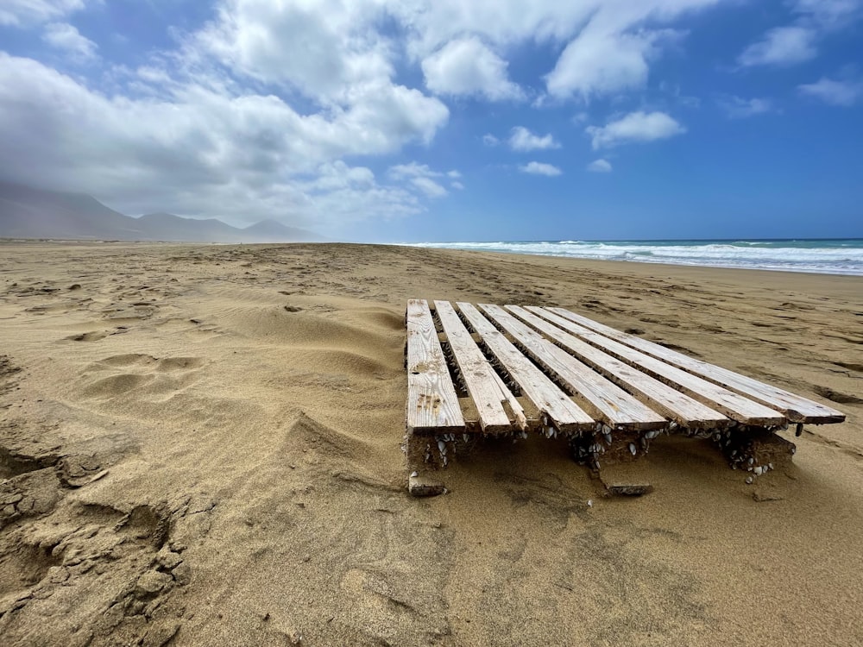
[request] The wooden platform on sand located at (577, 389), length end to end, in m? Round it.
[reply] It's about 1.4 m long.
